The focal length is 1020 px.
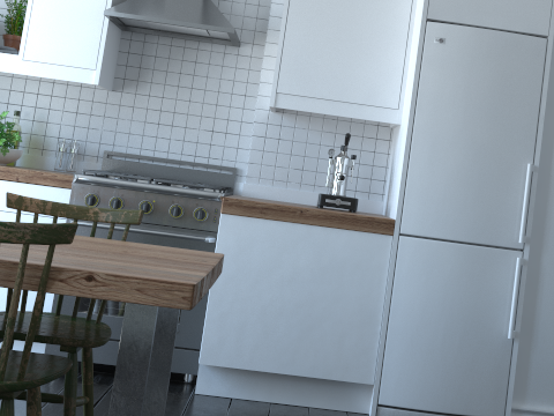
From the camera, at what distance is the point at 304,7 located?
4922mm

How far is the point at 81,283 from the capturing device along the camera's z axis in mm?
2502

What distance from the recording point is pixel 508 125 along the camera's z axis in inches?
180

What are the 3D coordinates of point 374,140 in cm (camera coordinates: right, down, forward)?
(51, -35, 531)

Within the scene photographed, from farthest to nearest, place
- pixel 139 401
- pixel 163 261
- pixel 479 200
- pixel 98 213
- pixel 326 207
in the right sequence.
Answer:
pixel 326 207 → pixel 479 200 → pixel 98 213 → pixel 163 261 → pixel 139 401

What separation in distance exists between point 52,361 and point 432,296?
2.20 metres

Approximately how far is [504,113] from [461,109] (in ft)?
0.67

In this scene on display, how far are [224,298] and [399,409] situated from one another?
3.03 ft

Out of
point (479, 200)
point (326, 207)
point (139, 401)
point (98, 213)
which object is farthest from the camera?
point (326, 207)

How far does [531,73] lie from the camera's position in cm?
459

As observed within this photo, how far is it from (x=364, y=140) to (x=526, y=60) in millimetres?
1062

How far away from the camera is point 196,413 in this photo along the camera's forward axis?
438cm

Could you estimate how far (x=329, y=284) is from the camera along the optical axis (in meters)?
4.64

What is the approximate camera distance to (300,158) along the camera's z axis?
17.5 ft

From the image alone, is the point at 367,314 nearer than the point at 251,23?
Yes

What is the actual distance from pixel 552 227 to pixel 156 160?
2093 millimetres

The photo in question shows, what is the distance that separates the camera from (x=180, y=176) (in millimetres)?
5458

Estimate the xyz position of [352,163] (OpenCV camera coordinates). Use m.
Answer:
(0.37, -0.22, 5.05)

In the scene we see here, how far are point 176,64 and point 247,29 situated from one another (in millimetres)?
423

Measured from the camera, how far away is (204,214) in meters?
4.80

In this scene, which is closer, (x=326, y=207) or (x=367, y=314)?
(x=367, y=314)

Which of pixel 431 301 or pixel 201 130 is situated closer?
pixel 431 301

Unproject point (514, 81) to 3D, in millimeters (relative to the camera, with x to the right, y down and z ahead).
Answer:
(1090, -576, 4579)
